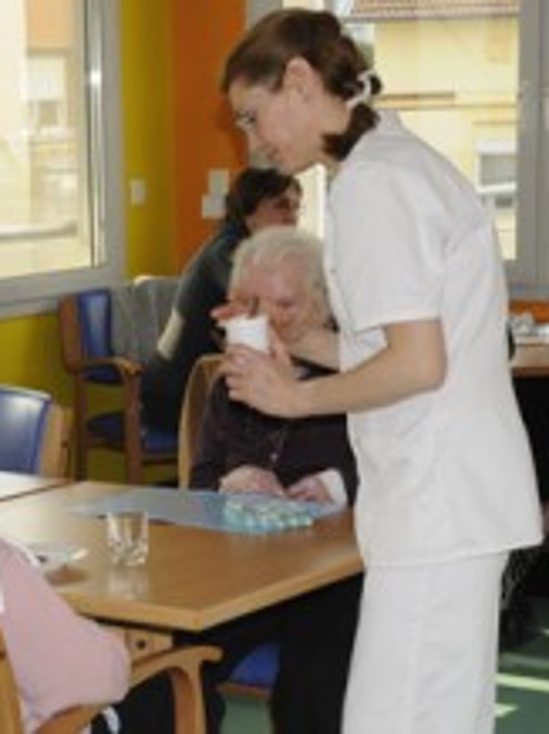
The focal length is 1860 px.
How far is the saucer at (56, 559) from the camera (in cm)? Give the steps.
Endpoints: (27, 551), (87, 551)
Real size ≈ 9.1 cm
Size in pixels = 87 − 27 = 60 px
Distance = focal length × real size / size in pixels = 1860 × 9.1 / 60 = 282.1 cm
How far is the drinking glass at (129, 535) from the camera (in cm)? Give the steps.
Endpoints: (127, 510), (127, 567)
Real size ≈ 8.5 cm
Size in pixels = 567 − 510 = 57 px
Distance = focal length × real size / size in pixels = 1860 × 8.5 / 57 = 277.4 cm
